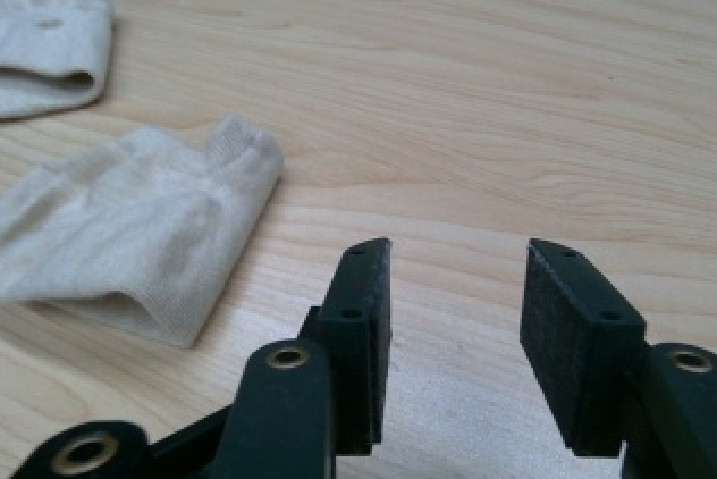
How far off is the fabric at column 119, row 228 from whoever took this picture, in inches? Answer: 6.1 inches
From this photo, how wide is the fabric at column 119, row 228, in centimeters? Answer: 8.6 centimeters
